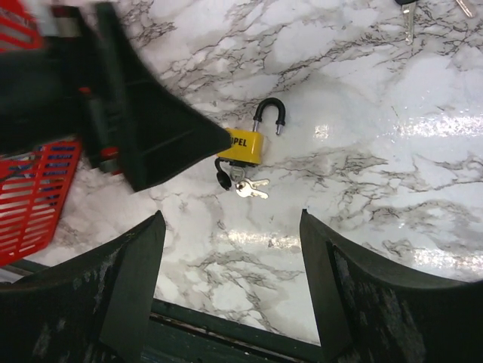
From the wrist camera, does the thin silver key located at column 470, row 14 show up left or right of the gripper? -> Right.
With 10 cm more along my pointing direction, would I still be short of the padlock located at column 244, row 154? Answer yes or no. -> Yes.
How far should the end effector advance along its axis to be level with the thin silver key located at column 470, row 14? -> 19.0 cm.
